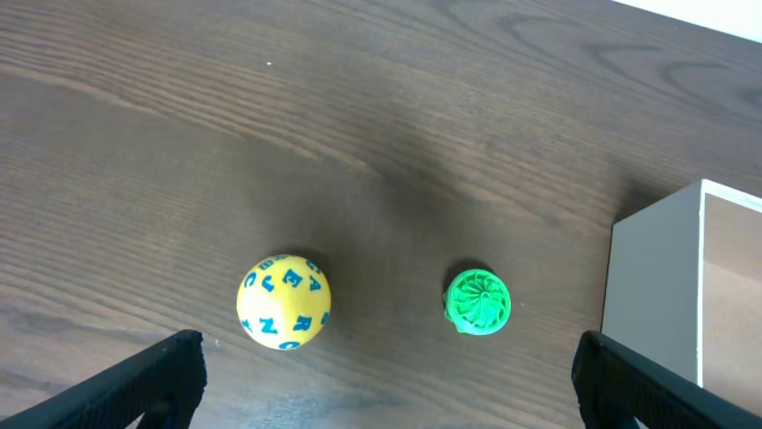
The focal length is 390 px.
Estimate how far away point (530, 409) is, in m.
0.306
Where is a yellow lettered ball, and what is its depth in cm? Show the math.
Location: (283, 292)
Edge pixels: (250, 335), (317, 268)
Span in the image = sqrt((317 - 250)^2 + (335 - 268)^2) = 95 px
True span: about 6.2 cm
Depth = focal length * true span / span in the image = 390 * 6.2 / 95 = 25.5 cm
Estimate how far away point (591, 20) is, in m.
0.483
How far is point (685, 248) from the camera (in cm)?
27.8
